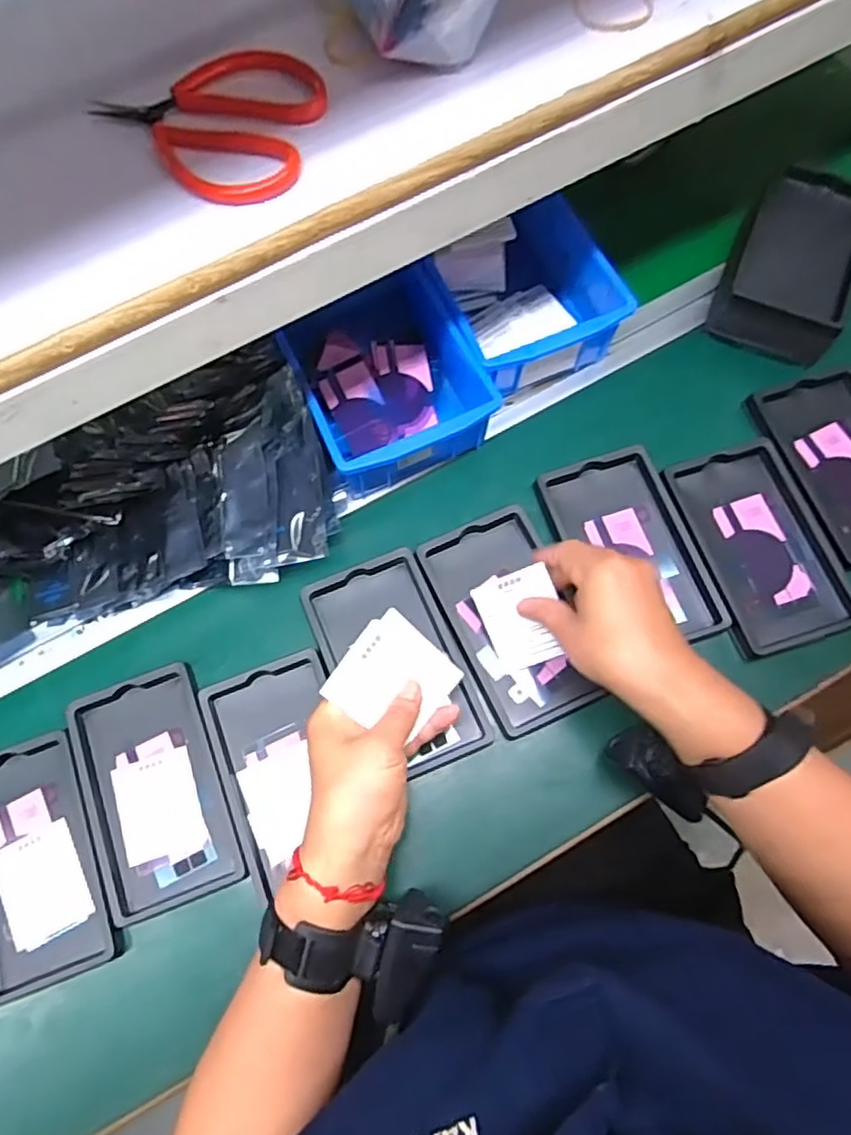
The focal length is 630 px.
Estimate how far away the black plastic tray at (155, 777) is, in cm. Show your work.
Edges: (125, 683), (188, 902)
Physical size ≈ 16.4 cm
Apparent size = √((188 − 125)² + (902 − 683)²) = 228 px
Distance from the camera = focal length × physical size / apparent size = 630 × 16.4 / 228 = 45.3 cm
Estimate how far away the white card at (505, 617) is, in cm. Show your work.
Edges: (505, 573), (539, 665)
Physical size ≈ 7.1 cm
Apparent size = √((539 − 505)² + (665 − 573)²) = 98 px
Distance from the camera = focal length × physical size / apparent size = 630 × 7.1 / 98 = 45.6 cm
